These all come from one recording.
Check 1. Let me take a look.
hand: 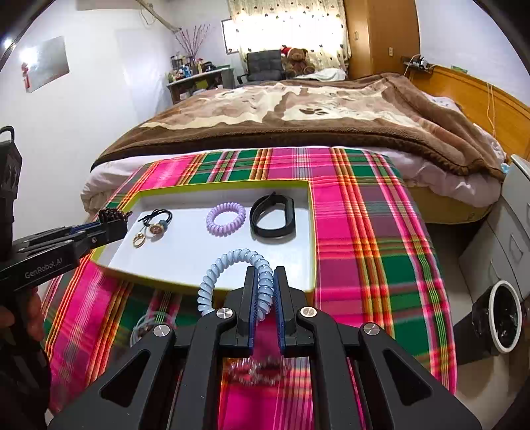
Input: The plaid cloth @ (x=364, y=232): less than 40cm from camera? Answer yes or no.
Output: yes
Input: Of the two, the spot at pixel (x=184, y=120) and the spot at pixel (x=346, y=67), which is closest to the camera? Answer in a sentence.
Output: The spot at pixel (x=184, y=120) is in front.
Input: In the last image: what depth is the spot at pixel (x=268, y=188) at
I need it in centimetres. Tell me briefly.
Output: About 26.5cm.
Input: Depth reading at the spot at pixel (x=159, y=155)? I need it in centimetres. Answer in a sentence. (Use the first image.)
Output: The camera is 57.7cm from the spot at pixel (x=159, y=155).
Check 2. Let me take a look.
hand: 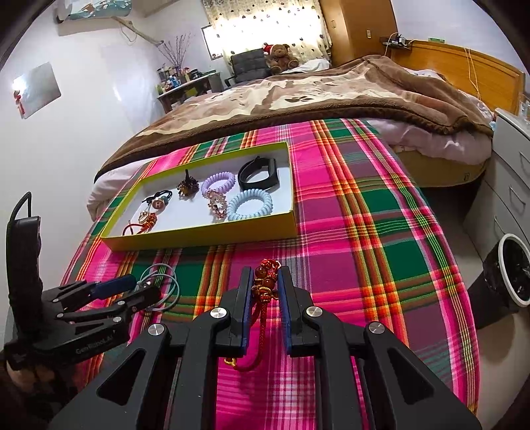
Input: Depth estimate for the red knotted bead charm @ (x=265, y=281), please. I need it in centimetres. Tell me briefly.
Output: Depth: 12.0cm.
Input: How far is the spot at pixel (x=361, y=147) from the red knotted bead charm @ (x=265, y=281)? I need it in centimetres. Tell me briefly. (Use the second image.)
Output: Estimated: 26.7cm.
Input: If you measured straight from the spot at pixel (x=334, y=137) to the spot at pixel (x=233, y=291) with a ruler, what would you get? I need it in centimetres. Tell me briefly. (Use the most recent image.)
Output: Roughly 31.6cm in a straight line.
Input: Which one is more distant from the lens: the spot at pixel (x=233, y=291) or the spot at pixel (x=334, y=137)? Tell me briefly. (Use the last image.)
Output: Farther: the spot at pixel (x=334, y=137)
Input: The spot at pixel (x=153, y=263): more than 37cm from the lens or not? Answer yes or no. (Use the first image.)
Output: no
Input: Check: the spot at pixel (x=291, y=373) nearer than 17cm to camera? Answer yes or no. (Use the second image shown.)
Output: yes
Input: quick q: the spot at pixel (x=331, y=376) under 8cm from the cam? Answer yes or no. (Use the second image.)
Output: yes
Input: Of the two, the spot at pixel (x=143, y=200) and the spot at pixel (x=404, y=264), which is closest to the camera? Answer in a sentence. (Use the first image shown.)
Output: The spot at pixel (x=404, y=264) is the nearer one.
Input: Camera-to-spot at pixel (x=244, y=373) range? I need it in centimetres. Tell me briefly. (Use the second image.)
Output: Roughly 11.7cm.
